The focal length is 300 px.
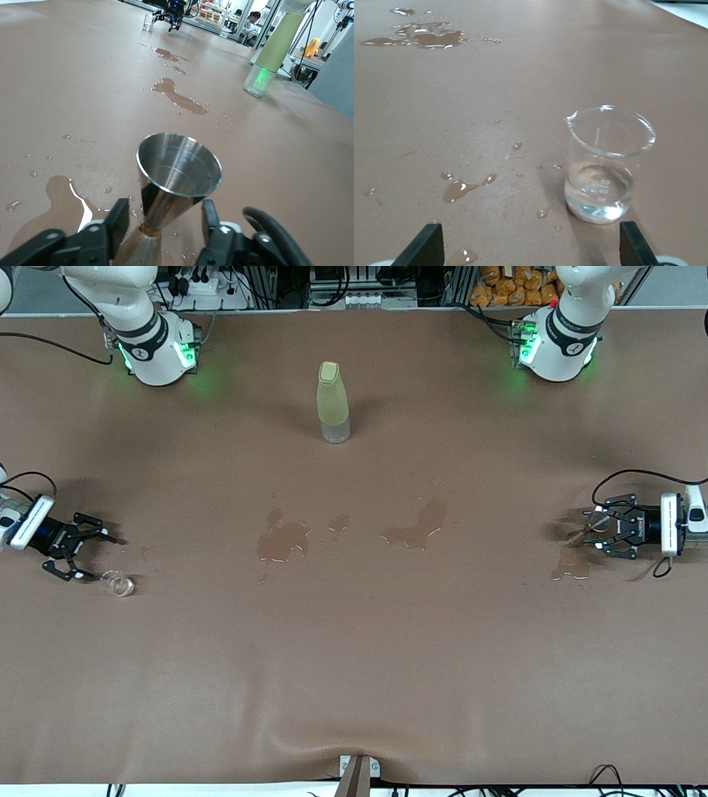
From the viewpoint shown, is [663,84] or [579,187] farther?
[663,84]

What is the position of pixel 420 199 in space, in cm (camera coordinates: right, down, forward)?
(-7.3, 4.4, 20.8)

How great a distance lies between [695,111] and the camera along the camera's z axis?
0.30 metres

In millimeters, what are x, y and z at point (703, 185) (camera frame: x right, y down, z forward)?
(131, 40, 219)

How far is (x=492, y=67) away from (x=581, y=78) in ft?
0.36

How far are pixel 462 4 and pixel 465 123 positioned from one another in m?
0.43

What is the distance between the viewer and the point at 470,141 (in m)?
0.26

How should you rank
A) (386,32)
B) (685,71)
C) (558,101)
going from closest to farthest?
(558,101) < (685,71) < (386,32)

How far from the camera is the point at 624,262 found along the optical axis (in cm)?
14.1

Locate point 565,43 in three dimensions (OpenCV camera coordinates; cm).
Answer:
(5.3, -13.6, 44.9)

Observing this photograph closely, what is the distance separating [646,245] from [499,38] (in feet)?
1.30

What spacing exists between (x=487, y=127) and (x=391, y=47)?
24.0 cm

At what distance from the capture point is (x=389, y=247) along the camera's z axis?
18.0 cm

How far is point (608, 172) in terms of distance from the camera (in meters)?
0.17

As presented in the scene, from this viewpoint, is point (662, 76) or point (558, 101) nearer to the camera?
point (558, 101)

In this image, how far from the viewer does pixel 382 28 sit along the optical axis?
1.565 ft

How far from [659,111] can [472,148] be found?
0.19 m

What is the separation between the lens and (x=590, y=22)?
0.54 m

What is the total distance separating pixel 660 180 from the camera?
8.80 inches

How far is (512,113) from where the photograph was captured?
29.4 cm

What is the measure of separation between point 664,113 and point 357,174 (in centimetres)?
27.6

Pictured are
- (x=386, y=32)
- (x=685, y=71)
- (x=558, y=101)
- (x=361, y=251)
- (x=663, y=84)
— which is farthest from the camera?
(x=386, y=32)
